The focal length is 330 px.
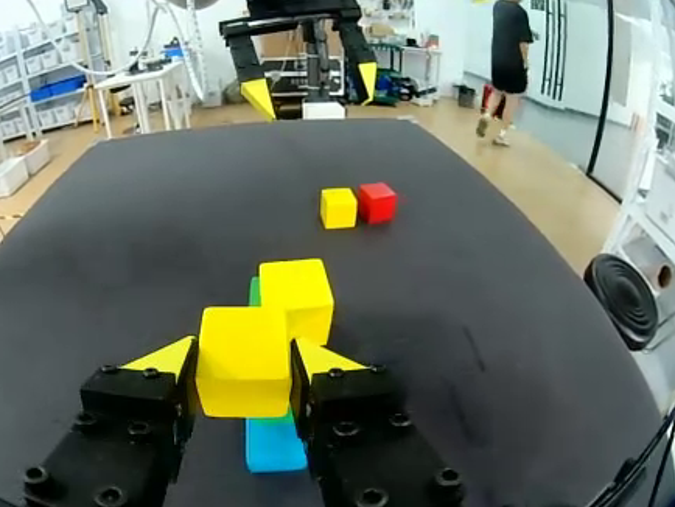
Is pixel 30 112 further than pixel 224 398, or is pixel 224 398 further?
pixel 30 112

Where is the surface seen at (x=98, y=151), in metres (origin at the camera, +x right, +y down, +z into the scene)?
(-0.436, -0.188, 0.471)

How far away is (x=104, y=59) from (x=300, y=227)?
443.2cm

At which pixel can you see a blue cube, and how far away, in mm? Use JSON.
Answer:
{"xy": [277, 444], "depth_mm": 139}

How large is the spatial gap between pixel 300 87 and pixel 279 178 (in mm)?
3381

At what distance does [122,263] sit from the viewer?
10.21 inches

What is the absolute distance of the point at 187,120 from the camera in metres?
2.726

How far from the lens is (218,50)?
3.268 m

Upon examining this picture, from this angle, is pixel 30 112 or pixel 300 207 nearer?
pixel 300 207

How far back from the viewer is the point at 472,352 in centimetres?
22.4

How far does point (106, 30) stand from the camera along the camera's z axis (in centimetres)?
258.8

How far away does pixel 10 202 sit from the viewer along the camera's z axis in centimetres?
159.8

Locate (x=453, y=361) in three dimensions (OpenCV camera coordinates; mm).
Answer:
(86, 77, 217)

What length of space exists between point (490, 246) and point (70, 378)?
394 millimetres

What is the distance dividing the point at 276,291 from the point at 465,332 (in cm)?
17.0

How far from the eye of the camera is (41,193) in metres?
1.741

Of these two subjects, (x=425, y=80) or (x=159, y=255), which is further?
(x=425, y=80)

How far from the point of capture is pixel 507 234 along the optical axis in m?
0.349
